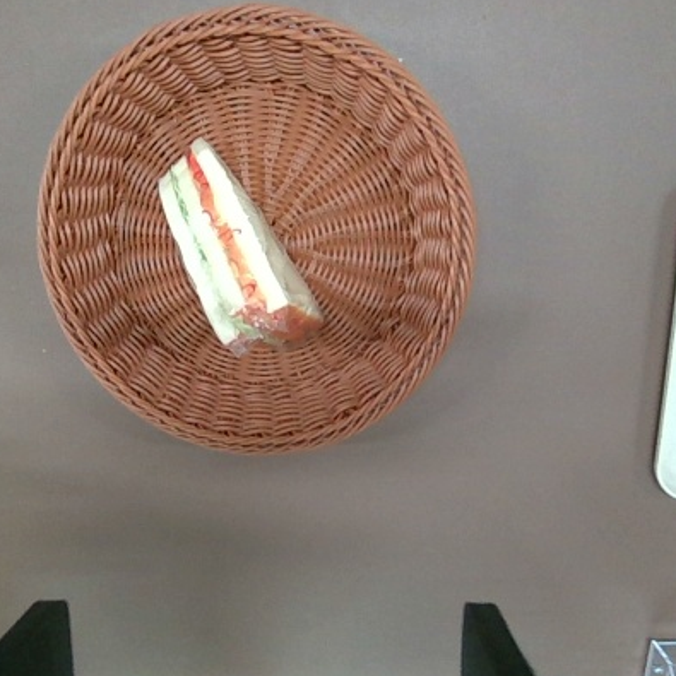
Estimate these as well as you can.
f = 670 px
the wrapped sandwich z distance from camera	38.6 cm.
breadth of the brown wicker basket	28.7 cm.
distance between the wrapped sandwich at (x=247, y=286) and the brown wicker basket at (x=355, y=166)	14.0 cm.
